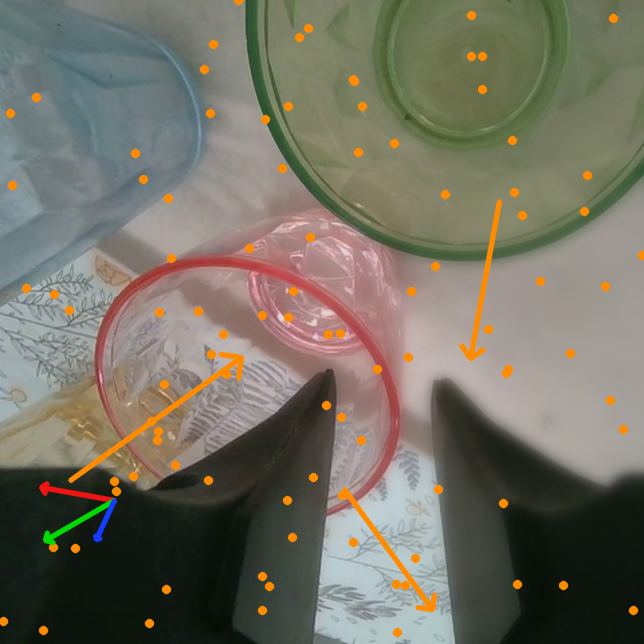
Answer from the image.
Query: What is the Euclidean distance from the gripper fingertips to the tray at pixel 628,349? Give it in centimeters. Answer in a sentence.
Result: The distance separating the tray at pixel 628,349 from the fingertips is 11.8 centimetres.
